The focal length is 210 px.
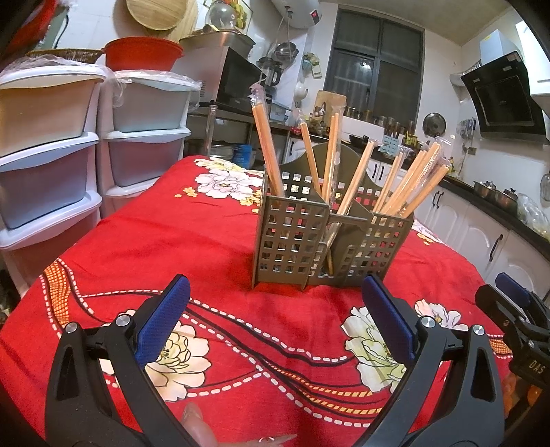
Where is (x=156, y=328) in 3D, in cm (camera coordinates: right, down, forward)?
(-4.9, 4.5, 6.9)

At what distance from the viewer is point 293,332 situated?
17.6cm

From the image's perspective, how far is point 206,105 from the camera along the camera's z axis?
0.72m

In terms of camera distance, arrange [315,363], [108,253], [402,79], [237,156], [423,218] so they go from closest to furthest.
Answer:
1. [315,363]
2. [108,253]
3. [237,156]
4. [423,218]
5. [402,79]

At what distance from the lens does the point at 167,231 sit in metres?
0.28

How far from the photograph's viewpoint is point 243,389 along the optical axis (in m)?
0.12

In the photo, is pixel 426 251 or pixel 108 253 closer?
pixel 108 253

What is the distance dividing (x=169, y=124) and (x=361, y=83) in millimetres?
2342

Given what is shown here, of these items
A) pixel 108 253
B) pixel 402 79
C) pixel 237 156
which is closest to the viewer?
pixel 108 253

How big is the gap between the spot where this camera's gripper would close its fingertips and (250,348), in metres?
0.08

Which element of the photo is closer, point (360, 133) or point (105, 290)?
point (105, 290)

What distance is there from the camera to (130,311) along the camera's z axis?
0.15 m

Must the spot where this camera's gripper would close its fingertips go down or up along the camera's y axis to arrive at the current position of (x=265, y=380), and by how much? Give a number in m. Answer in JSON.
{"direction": "down", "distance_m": 0.087}

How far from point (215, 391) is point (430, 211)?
66.02 inches

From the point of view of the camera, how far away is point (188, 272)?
0.22 meters

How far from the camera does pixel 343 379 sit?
130 millimetres

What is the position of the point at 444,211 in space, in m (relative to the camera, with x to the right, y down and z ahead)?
(1.116, -0.052, 1.061)

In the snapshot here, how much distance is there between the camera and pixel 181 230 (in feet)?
0.94

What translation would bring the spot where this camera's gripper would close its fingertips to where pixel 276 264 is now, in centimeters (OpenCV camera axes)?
(0.2, 1.4, 9.5)

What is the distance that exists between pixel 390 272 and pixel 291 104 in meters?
2.04

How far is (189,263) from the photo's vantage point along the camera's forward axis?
0.23 m

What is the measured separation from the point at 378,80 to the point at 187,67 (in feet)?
7.22

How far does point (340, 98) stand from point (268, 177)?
2.31 metres

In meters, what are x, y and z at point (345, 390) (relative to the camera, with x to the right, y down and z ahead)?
(0.057, 0.135, 0.121)

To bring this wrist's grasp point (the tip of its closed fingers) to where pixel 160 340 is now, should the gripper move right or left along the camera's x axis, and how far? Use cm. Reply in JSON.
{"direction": "left", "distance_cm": 4.8}

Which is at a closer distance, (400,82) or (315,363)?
(315,363)

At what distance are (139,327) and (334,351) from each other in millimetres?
161
